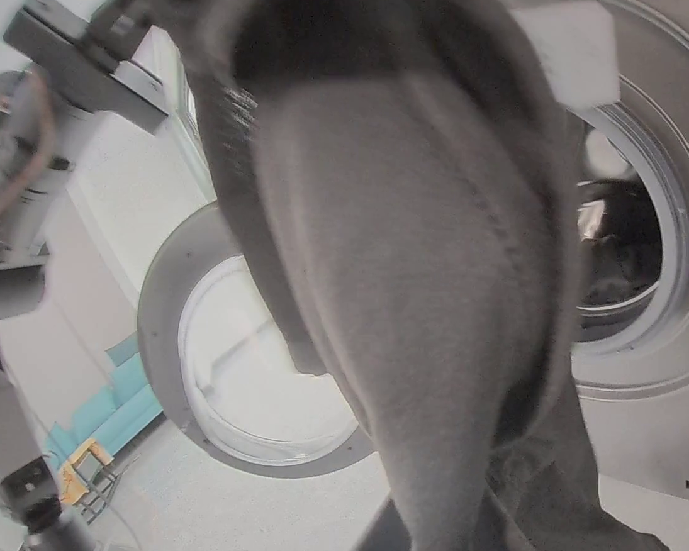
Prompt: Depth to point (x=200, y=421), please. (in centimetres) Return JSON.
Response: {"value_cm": 46.5}

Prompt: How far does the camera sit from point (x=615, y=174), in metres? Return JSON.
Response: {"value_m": 0.383}

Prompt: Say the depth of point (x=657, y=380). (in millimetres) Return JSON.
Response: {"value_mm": 221}

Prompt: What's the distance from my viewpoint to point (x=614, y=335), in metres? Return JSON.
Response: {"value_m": 0.249}

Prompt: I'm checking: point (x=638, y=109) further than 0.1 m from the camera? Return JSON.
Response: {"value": true}

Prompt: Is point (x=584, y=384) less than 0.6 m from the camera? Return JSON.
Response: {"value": true}

